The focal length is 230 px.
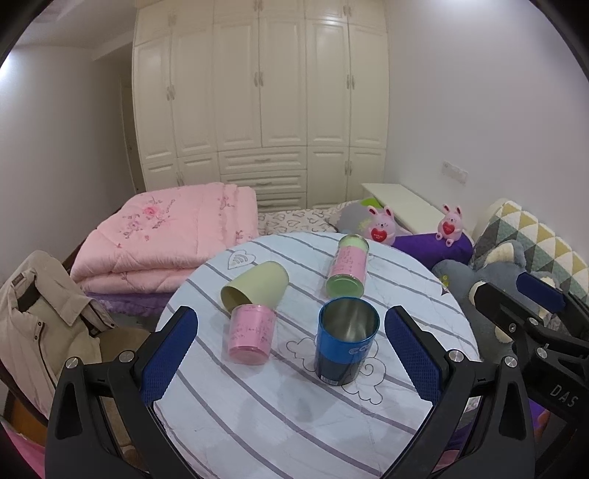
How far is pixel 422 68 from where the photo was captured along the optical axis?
1.09 m

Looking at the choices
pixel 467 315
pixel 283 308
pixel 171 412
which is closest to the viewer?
pixel 171 412

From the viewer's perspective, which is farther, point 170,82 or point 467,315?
point 170,82

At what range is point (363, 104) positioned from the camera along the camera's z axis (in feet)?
5.60

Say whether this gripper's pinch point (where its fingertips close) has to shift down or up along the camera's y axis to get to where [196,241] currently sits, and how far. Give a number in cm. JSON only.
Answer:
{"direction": "up", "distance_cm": 3.8}

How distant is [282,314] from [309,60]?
6.584ft

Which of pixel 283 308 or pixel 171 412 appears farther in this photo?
pixel 283 308

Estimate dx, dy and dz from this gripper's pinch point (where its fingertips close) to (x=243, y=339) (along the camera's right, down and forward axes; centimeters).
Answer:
(-5.8, 8.8, 13.4)

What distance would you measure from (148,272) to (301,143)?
5.285ft

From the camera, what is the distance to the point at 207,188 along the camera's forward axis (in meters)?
1.46

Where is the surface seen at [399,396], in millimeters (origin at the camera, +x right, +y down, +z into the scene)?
(146, 202, 222)

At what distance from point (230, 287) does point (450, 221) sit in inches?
34.49

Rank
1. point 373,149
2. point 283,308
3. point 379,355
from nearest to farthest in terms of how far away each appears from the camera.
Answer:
1. point 379,355
2. point 283,308
3. point 373,149

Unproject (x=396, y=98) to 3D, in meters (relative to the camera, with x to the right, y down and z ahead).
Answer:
(0.947, -1.276, 1.554)

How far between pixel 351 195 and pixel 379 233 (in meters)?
1.52

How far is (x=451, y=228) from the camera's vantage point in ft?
2.49

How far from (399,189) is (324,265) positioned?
1.55 meters

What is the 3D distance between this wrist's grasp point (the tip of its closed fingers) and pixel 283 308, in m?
0.26

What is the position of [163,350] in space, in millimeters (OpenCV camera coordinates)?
(-50, 43, 73)

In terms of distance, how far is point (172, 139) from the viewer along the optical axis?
1.71m

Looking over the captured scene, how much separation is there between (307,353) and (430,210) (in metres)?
1.44

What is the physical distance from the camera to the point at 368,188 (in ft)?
5.45

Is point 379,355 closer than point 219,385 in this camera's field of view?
No

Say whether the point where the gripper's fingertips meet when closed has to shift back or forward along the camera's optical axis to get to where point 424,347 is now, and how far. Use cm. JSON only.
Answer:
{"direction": "back", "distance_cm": 6.0}

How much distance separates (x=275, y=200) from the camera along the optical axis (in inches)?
83.60

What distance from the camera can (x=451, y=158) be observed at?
110.3cm

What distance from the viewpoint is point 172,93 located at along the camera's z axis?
4.844 feet
